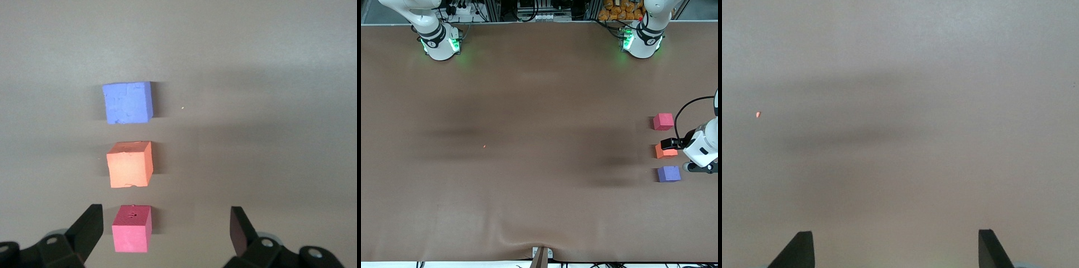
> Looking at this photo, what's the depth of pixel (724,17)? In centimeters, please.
54.0 cm
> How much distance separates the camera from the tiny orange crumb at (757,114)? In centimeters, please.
59.6 cm
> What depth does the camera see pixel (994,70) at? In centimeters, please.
54.8 cm
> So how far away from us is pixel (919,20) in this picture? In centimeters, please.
52.6 cm
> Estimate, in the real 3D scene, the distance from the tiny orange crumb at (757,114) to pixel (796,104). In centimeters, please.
8.5 cm
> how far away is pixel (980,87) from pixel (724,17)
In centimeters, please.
51.0 cm
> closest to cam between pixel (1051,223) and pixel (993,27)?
pixel (993,27)
